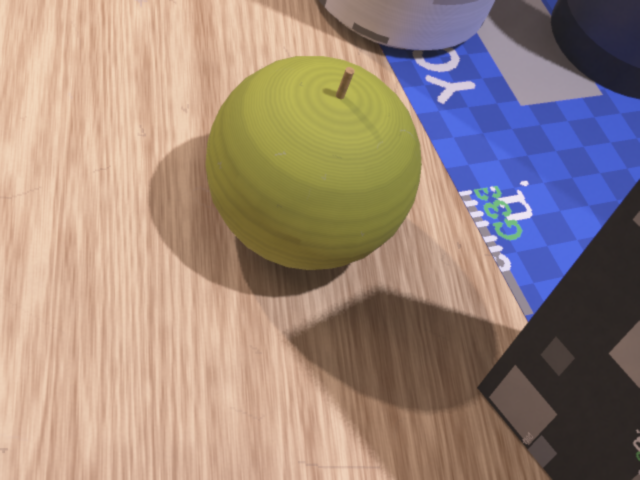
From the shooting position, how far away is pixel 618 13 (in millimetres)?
401

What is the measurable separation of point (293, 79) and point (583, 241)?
0.129m

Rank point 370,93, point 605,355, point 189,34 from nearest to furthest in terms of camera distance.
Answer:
point 605,355 < point 370,93 < point 189,34

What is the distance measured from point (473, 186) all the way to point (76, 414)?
0.523 feet

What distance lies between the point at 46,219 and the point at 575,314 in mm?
155

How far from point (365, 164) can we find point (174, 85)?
3.93 inches

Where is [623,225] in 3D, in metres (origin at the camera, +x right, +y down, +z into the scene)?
(0.071, -0.003, 0.256)

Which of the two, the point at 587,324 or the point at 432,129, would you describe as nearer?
the point at 587,324

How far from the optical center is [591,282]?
272 millimetres

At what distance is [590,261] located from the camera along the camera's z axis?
0.269 meters

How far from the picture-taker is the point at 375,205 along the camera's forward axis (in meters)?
0.301

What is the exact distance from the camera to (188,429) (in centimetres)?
29.6

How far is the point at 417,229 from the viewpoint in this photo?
1.175 ft

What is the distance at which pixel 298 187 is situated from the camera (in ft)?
0.963

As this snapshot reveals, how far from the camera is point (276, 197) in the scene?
296 mm

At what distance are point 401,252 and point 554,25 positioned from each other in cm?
14.0

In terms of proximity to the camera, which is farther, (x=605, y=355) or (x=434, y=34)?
(x=434, y=34)

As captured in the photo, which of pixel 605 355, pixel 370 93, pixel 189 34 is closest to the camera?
pixel 605 355

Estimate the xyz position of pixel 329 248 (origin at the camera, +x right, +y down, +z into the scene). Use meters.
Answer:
(0.003, 0.002, 0.305)

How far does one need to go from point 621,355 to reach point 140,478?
5.02 inches

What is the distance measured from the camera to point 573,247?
1.216 ft

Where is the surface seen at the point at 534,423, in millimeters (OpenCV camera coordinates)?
(61, 52, 311)

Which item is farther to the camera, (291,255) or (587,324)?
(291,255)
